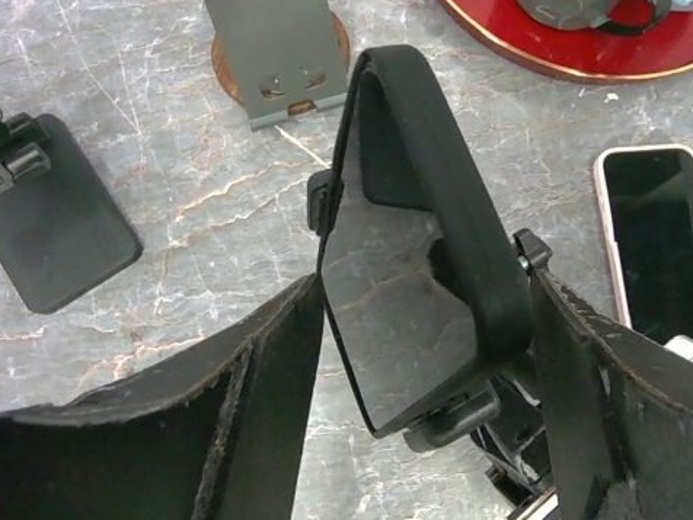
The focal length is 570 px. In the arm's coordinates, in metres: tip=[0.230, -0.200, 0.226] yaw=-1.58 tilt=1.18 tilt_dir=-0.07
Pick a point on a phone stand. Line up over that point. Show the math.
Phone stand: at (37, 198)
Where the gripper would land: (425, 290)
Error right in the picture ≈ -0.216 m
Error up in the picture ≈ 0.089 m
Picture right, in the arm's axes = (cos(yaw), sin(yaw)) = (cos(-1.58), sin(-1.58)) = (-0.009, -1.000)
Picture up, in the arm's axes = (-sin(yaw), cos(yaw)) = (1.000, -0.009)
Move = error right × picture right + error up × picture up = -0.216 × (-0.009, -1.000) + 0.089 × (1.000, -0.009) = (0.091, 0.215) m
New position = tip + move = (0.230, -0.200) + (0.091, 0.215) = (0.321, 0.015) m
Length of the move = √(0.091² + 0.215²) = 0.233 m
Already lined up (within 0.02 m)? 0.233 ≥ 0.02, so no
